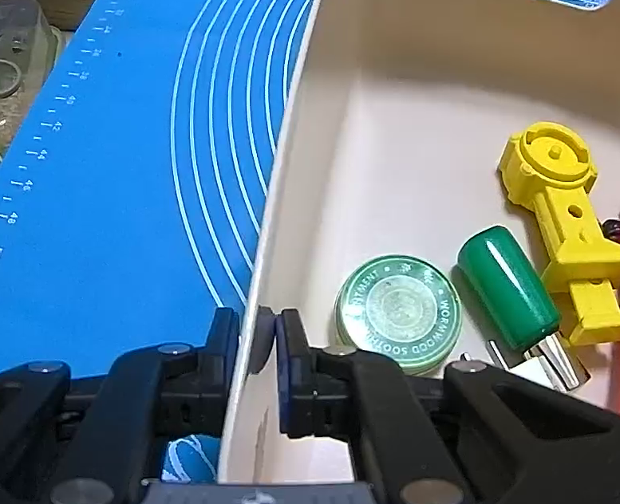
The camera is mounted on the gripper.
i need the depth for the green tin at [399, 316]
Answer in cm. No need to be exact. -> 22
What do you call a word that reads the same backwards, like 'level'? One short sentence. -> It's called a palindrome.
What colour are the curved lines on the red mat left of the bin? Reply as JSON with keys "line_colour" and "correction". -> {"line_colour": "white", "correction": "the mat is blue, not red"}
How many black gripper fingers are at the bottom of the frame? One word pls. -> Two
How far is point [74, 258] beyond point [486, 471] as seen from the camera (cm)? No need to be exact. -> 18
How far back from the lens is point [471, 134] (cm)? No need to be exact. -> 30
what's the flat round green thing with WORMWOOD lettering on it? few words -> A small round ointment tin
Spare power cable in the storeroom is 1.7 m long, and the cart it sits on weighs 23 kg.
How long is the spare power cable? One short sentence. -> The spare power cable is 1.7 m long.
